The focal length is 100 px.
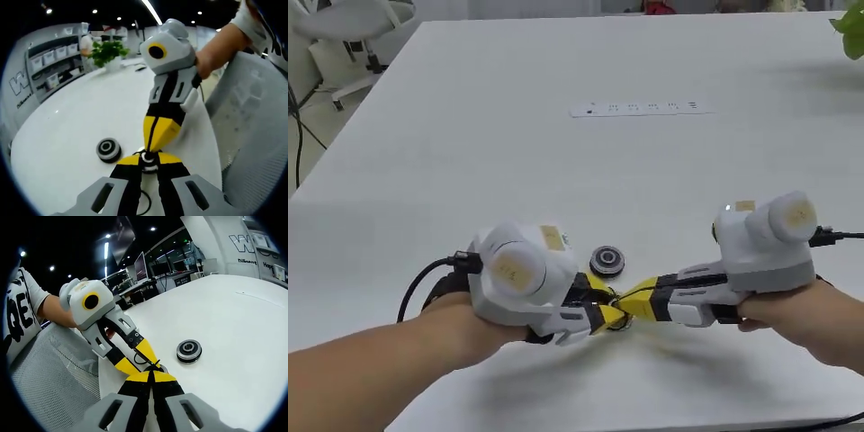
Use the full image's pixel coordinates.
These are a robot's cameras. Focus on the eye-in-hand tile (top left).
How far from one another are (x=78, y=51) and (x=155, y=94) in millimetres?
2593

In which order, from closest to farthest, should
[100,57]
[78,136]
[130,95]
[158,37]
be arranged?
[158,37] → [78,136] → [130,95] → [100,57]

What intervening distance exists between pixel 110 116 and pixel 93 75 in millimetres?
854

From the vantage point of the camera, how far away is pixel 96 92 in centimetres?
39.0

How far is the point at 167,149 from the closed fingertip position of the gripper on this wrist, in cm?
4.3

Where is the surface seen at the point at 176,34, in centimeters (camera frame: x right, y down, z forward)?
(4.3, -11.2, 10.1)

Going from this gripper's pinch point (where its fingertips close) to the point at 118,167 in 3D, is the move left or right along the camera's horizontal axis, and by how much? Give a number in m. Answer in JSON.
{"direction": "left", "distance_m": 0.030}

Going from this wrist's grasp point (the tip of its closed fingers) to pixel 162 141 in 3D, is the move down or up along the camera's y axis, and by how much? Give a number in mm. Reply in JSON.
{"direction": "up", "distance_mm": 22}

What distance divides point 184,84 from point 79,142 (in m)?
0.229

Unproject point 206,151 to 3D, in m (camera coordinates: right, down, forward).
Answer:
(0.102, 0.070, 0.128)

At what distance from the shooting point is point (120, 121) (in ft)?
0.698

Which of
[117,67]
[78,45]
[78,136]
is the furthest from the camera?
[78,45]

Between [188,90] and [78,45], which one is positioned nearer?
[188,90]

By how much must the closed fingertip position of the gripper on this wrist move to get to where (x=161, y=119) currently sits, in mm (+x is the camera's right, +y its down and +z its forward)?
(14, -48, 1)

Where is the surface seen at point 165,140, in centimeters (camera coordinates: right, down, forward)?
(2.2, 3.6, 11.1)

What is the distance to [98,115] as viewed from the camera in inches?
9.55

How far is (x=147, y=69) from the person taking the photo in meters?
0.654

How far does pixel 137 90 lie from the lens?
347 mm

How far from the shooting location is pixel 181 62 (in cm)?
11.8

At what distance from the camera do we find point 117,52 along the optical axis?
630mm

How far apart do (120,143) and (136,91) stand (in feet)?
0.727

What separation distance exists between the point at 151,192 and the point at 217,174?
10.3 cm

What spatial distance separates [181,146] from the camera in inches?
5.79

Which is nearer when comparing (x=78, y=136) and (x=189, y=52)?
(x=189, y=52)

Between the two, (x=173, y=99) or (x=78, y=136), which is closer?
(x=173, y=99)

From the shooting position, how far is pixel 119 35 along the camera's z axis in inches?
116.10

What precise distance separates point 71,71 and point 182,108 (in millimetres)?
2696
